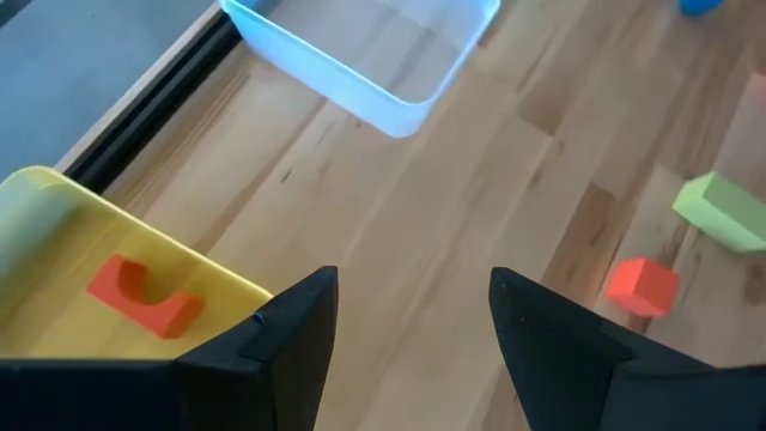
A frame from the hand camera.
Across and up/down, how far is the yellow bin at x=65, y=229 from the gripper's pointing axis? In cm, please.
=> 24.2 cm left; 4.6 cm down.
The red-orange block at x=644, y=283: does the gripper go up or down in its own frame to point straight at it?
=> Down.
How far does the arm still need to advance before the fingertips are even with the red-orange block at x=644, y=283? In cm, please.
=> About 14.7 cm.
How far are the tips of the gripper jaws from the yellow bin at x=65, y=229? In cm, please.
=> About 29.4 cm.
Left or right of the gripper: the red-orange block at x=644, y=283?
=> Right.
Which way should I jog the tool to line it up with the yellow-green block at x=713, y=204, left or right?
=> Right.
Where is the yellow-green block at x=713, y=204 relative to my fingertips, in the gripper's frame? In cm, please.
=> 24.3 cm right; 3.5 cm down; 18.7 cm forward.
